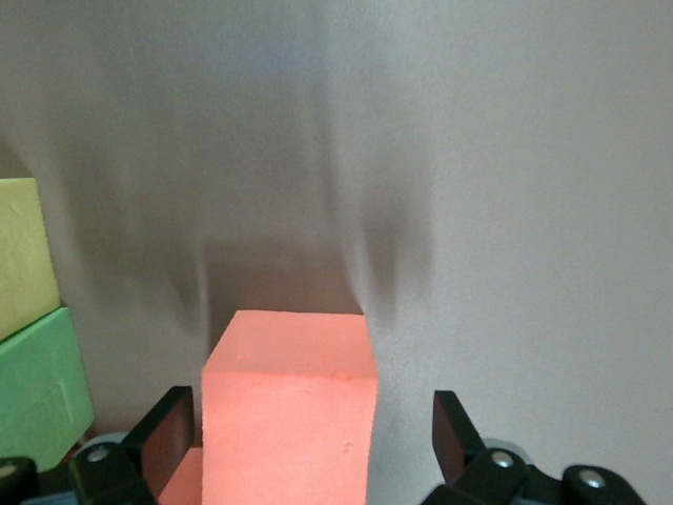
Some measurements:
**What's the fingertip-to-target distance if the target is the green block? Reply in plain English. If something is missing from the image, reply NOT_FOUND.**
roughly 11.5 cm

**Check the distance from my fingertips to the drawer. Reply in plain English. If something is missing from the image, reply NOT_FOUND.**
NOT_FOUND

